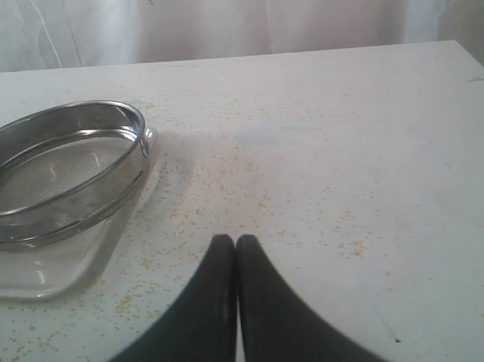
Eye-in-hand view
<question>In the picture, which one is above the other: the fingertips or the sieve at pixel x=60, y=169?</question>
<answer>In the picture, the sieve at pixel x=60, y=169 is above the fingertips.</answer>
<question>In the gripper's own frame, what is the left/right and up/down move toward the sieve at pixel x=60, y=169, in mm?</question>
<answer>Move 194 millimeters to the left and 98 millimeters down.</answer>
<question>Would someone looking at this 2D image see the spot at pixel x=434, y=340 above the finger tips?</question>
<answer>No.</answer>
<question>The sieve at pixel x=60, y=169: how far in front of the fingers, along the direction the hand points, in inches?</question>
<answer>Roughly 13.3 inches ahead of the tips.</answer>
